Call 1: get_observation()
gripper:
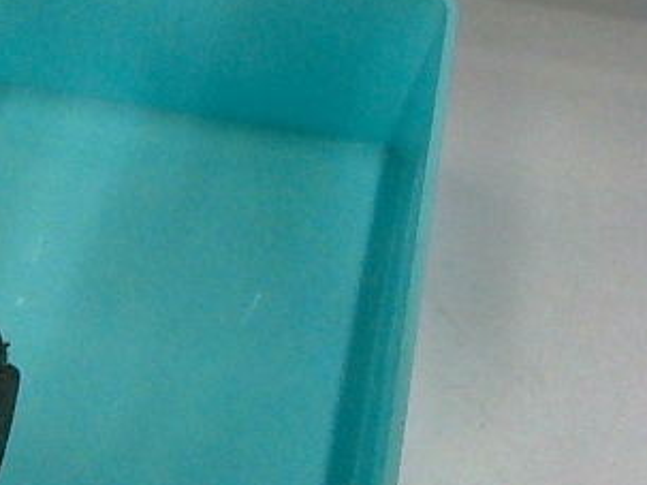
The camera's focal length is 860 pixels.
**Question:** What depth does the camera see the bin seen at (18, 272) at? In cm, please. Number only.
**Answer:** 36.9

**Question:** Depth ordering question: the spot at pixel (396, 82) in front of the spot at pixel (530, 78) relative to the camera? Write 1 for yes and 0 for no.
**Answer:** 1

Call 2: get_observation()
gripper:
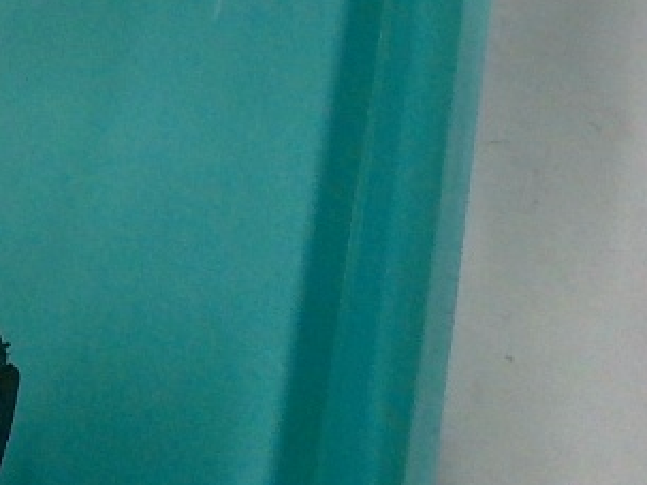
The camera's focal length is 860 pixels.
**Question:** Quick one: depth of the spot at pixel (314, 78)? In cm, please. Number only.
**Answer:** 22.7

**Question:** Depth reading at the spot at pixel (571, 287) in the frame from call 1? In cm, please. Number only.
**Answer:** 37.3

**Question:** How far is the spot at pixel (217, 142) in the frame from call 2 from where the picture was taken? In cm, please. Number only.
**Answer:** 22.3

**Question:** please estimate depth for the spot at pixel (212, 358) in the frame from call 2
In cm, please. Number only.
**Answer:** 21.6

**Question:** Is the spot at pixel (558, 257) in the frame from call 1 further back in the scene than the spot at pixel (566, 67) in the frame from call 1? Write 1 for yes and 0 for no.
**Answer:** 0

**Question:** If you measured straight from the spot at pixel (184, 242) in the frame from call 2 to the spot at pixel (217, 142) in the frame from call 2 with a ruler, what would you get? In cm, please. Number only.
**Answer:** 2.8

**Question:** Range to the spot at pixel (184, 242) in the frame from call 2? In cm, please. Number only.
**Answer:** 21.9

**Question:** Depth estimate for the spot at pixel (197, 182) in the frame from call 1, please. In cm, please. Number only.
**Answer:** 39.3

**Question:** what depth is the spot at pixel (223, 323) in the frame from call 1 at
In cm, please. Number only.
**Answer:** 35.9

